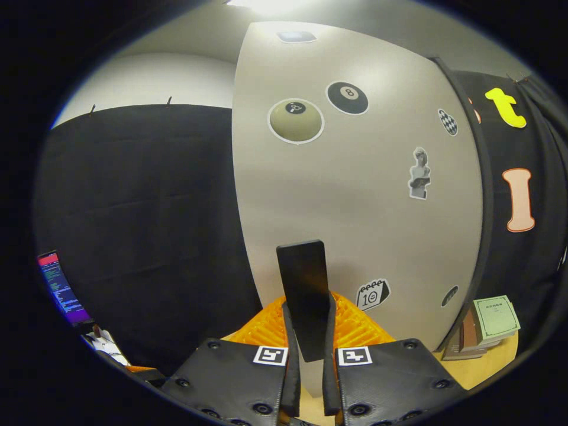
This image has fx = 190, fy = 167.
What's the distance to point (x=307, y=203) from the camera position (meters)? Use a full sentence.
Relative to the camera, point (x=307, y=203) sits at a depth of 0.15 meters.
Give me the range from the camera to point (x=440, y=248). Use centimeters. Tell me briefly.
Measured from the camera, point (x=440, y=248) is 19 centimeters away.
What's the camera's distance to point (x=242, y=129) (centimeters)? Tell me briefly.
The camera sees point (x=242, y=129) at a depth of 14 centimeters.
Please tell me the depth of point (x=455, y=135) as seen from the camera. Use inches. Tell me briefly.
Point (x=455, y=135) sits 7 inches from the camera.
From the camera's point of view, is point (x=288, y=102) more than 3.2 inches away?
yep
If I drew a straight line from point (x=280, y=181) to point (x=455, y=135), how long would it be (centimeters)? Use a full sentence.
The vector from point (x=280, y=181) to point (x=455, y=135) has a length of 29 centimeters.
